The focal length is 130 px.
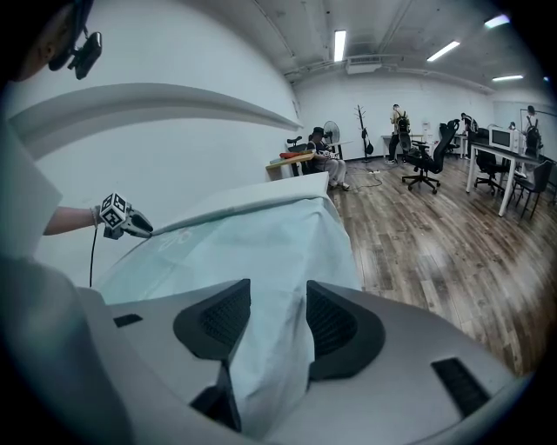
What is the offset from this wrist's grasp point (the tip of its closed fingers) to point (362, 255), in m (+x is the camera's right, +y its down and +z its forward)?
(0.691, 0.261, 0.866)

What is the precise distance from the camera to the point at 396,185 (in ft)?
5.645

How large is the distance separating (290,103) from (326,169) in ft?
7.565

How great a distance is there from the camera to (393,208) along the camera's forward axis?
1.309 metres

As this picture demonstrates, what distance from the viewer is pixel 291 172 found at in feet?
8.846

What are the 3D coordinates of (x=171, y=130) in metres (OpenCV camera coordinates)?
(-0.675, -0.541, 0.567)

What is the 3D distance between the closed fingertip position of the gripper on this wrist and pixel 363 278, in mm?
1002

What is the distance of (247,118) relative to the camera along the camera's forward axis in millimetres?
1323

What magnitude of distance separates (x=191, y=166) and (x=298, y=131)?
4.097m

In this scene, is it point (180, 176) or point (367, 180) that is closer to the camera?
point (180, 176)

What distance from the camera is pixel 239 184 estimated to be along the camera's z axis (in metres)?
1.200

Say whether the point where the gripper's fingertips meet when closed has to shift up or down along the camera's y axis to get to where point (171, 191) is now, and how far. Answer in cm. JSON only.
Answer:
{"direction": "up", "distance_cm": 20.8}

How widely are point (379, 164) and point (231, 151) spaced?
3.674 meters

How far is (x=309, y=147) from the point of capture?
2156 millimetres

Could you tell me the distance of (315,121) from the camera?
364.5 cm

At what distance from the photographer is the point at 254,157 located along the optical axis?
145.2 centimetres

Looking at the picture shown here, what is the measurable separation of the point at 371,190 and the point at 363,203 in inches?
18.48

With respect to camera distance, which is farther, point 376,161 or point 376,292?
point 376,161

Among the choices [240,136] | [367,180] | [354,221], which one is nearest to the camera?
[240,136]

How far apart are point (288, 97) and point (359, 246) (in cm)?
376.5

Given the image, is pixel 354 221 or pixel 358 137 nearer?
pixel 354 221

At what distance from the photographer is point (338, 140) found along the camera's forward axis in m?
3.638

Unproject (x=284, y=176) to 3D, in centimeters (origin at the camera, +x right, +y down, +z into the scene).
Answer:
(5.6, -74.8, 226.5)

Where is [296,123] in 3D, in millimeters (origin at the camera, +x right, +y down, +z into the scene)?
(409, -2544, 3036)

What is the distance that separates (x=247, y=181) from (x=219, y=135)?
52.1 cm

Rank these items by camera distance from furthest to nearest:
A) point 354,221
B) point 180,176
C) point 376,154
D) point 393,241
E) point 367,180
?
1. point 376,154
2. point 367,180
3. point 354,221
4. point 393,241
5. point 180,176

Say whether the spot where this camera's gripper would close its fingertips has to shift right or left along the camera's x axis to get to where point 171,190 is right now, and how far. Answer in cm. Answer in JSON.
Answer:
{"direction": "left", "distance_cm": 62.0}
